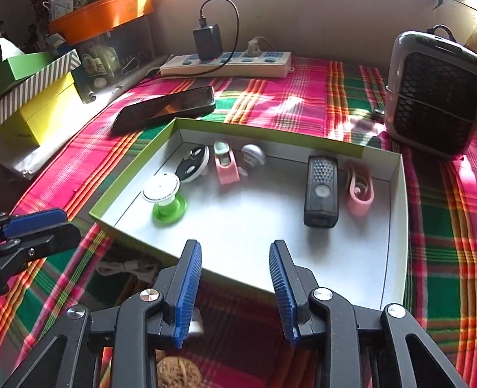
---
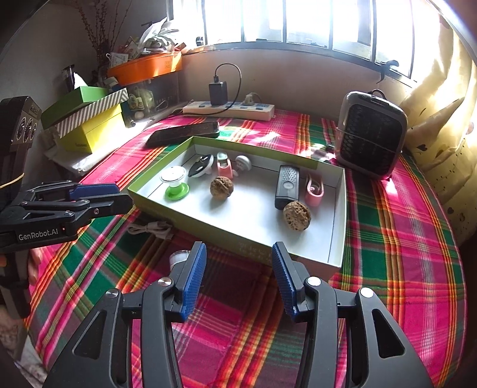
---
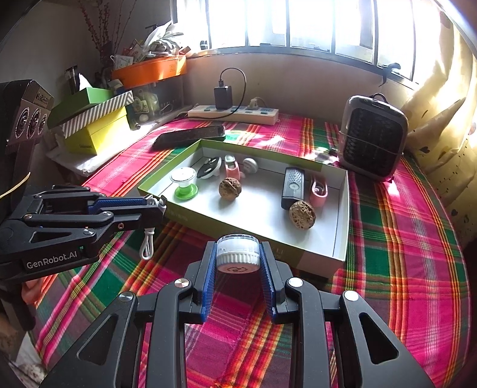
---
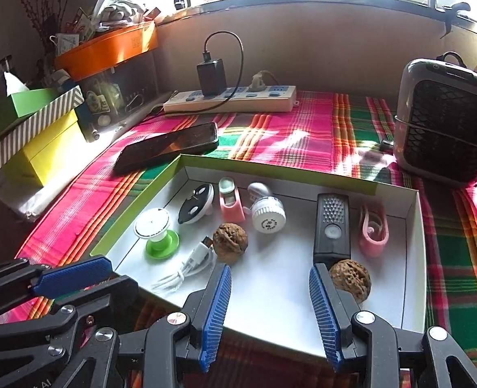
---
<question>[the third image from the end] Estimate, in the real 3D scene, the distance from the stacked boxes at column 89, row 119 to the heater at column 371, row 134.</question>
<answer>611 mm or so.</answer>
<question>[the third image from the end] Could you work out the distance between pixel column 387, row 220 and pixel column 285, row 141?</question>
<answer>Close to 238 mm.</answer>
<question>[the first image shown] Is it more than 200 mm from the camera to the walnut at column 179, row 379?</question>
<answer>No</answer>
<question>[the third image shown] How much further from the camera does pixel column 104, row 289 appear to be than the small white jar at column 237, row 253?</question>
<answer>Around 42 mm deeper.</answer>
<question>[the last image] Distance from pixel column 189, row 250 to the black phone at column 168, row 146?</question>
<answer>187 mm or so.</answer>
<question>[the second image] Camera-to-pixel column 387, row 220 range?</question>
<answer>The depth is 191 mm.</answer>
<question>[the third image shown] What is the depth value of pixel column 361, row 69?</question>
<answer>I'd say 366 mm.</answer>
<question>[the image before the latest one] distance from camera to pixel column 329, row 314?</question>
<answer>The camera is 61 mm from pixel column 329, row 314.</answer>
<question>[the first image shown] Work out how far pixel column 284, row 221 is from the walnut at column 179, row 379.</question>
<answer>143 mm</answer>
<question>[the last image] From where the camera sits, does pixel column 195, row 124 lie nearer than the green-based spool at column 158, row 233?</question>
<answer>No</answer>
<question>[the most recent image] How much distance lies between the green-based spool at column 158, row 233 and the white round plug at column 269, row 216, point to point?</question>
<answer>About 89 mm apart.</answer>
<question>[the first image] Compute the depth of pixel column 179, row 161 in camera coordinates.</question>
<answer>Its depth is about 270 mm.</answer>
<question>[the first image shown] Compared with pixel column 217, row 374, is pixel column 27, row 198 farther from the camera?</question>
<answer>Yes</answer>
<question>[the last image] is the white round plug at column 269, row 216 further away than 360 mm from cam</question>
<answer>No</answer>
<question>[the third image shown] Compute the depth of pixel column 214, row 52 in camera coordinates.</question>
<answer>Looks like 523 mm.</answer>
